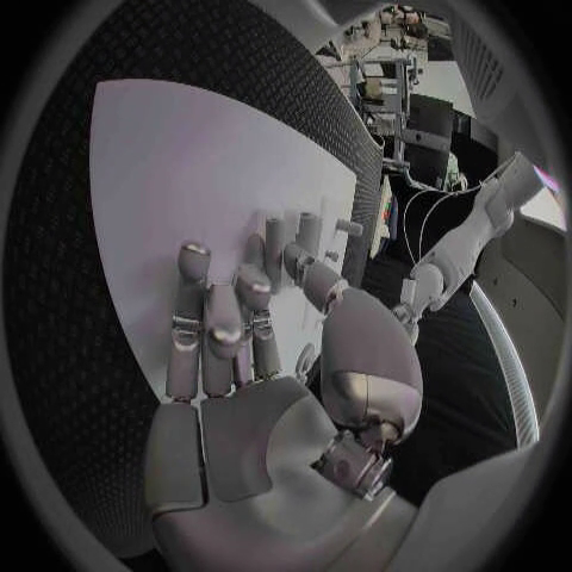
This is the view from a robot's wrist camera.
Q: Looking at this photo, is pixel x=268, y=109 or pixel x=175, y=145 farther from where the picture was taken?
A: pixel x=268, y=109
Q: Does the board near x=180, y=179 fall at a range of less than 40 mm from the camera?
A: no
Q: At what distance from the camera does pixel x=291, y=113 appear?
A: 122 mm
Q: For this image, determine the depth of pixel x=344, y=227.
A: 237 mm
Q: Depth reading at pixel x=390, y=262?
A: 1799 mm
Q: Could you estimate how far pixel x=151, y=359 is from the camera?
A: 87 mm
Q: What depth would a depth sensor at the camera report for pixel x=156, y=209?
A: 71 mm
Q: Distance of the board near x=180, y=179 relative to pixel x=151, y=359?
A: 99 mm
